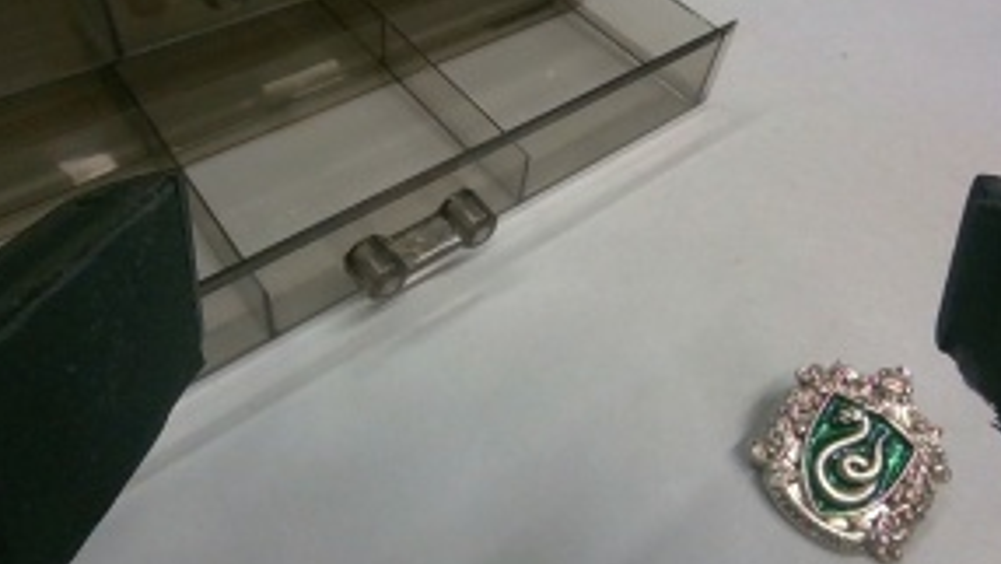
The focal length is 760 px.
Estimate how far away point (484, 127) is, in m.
0.214
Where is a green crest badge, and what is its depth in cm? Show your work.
Position in the image: (848, 457)
Opposite edges: (807, 534), (903, 372)
Size in pixels = √((903 - 807)² + (534 - 372)²) = 188 px
Actual size ≈ 4.0 cm
Distance from the camera = focal length × actual size / size in pixels = 760 × 4.0 / 188 = 16.2 cm
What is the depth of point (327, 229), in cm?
15.8
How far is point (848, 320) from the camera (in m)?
0.188
